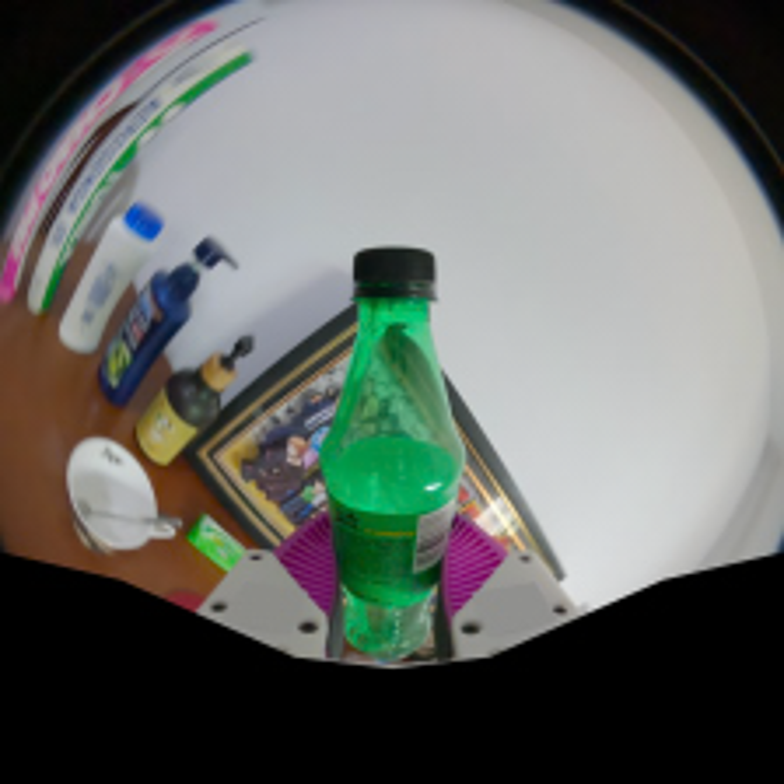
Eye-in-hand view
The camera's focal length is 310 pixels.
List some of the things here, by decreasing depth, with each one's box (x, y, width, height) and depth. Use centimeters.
1. framed picture: [186, 304, 378, 274], 37.1 cm
2. small green box: [186, 514, 59, 56], 28.6 cm
3. yellow black pump bottle: [136, 336, 116, 130], 27.0 cm
4. blue pump bottle: [98, 238, 140, 168], 23.3 cm
5. red object: [164, 592, 39, 20], 21.2 cm

